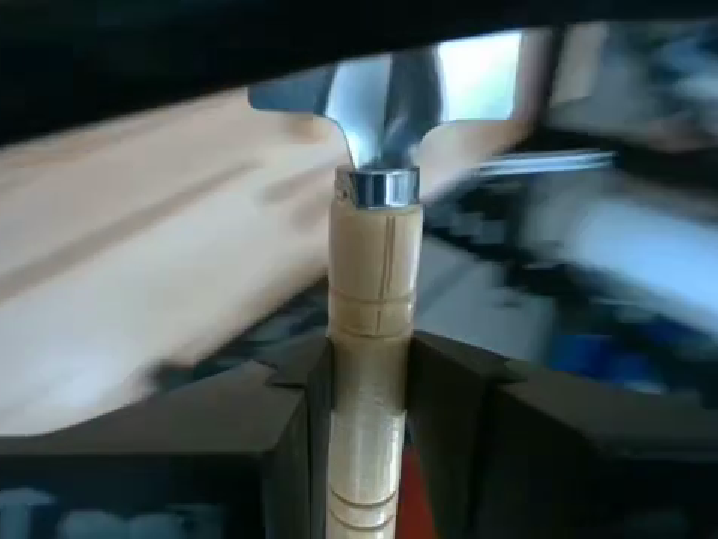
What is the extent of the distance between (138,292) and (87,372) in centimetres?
6.3

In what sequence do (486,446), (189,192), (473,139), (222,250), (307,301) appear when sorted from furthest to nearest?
(473,139) → (307,301) → (222,250) → (189,192) → (486,446)

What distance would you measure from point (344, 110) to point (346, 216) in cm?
2.0

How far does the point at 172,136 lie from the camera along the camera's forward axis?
29.4 cm

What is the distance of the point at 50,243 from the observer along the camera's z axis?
25.9cm

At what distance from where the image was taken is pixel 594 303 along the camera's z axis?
78.8 cm

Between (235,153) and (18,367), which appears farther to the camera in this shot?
(235,153)

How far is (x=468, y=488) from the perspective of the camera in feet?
0.241

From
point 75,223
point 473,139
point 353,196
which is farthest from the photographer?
point 473,139

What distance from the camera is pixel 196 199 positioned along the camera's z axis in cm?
32.6

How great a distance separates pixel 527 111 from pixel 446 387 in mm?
705

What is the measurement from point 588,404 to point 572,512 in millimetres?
14

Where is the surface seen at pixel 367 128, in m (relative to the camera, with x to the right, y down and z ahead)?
(0.001, -0.027, 0.093)

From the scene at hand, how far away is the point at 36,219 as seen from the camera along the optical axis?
249mm

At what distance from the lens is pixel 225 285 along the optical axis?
1.241 feet

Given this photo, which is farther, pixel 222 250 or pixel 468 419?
pixel 222 250

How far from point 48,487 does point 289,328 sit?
1.359ft

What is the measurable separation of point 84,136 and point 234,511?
272mm

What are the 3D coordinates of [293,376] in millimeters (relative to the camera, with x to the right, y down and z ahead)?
(-10, 16, 71)

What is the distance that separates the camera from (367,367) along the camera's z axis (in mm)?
99

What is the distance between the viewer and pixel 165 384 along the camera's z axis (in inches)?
14.57

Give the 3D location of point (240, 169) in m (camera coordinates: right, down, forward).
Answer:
(-0.087, -0.072, 0.346)

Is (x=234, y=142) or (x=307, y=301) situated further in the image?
(x=307, y=301)
